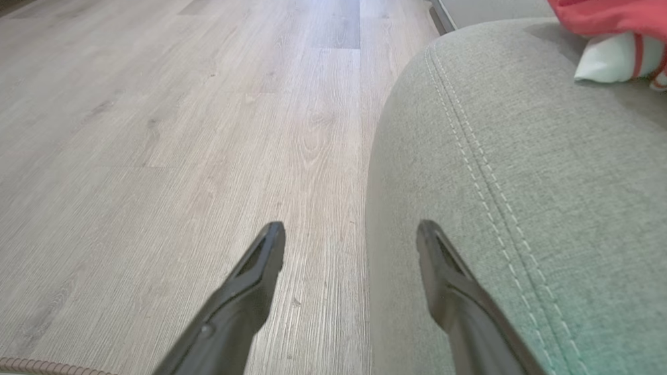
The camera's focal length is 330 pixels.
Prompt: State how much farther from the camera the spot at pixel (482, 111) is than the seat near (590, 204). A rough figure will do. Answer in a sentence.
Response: Along the optical axis, the spot at pixel (482, 111) is offset behind the seat near (590, 204) by 7 centimeters.

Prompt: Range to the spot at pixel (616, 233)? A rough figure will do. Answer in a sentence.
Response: In this image, the depth of the spot at pixel (616, 233) is roughly 13 centimeters.

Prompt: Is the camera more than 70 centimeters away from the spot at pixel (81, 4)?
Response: yes

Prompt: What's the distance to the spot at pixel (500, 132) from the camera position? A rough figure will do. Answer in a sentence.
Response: The camera is separated from the spot at pixel (500, 132) by 19 centimeters.

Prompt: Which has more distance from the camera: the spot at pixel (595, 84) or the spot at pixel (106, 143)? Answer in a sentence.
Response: From the camera's viewpoint, the farther of the spot at pixel (106, 143) and the spot at pixel (595, 84) is the spot at pixel (106, 143).

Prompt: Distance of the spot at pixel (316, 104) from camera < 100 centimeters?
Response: yes

